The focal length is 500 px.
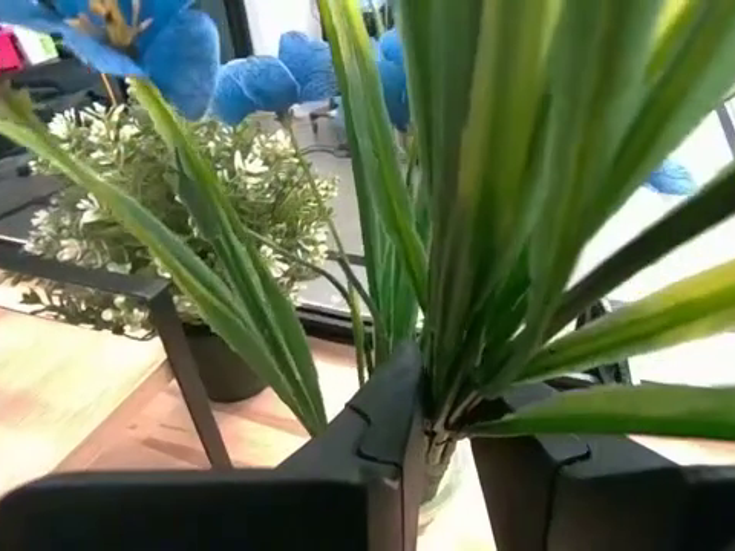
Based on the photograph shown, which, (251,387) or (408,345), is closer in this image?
(408,345)

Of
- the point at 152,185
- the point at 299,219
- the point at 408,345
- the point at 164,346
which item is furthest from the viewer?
the point at 299,219

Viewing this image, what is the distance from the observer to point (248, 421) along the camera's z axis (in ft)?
1.194

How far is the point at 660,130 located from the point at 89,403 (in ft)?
0.657

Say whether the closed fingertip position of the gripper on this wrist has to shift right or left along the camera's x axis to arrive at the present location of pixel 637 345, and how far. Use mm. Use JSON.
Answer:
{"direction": "right", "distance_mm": 21}

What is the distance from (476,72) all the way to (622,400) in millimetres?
47

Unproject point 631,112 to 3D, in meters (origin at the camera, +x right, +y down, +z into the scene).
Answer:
(0.033, -0.020, 0.059)

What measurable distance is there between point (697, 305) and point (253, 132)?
269mm

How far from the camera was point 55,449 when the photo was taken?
172 millimetres

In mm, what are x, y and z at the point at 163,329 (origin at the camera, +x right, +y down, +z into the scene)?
(-79, 21, 199)

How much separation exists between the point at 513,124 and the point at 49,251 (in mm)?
277

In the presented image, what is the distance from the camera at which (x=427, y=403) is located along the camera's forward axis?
8.7 cm

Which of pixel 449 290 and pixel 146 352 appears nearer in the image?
pixel 449 290

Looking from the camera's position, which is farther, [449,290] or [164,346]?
[164,346]

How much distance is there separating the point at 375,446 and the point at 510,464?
0.079 feet

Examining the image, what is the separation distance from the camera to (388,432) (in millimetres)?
66

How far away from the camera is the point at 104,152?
0.267 metres

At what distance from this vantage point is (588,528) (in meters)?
0.050

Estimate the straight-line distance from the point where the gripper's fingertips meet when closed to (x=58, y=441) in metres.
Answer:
0.145

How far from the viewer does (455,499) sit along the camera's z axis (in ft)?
0.967

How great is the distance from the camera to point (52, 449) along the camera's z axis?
17.2 centimetres

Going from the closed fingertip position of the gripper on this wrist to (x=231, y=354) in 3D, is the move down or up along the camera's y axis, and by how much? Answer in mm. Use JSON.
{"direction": "down", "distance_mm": 36}

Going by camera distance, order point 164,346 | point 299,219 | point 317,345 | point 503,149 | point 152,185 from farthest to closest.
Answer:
point 317,345 > point 299,219 > point 152,185 > point 164,346 > point 503,149

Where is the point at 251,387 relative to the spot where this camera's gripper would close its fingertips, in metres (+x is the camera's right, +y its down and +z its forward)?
(-0.104, 0.066, 0.270)

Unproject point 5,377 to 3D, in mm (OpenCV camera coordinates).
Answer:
(-142, 40, 204)

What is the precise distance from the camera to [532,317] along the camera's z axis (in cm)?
7.5
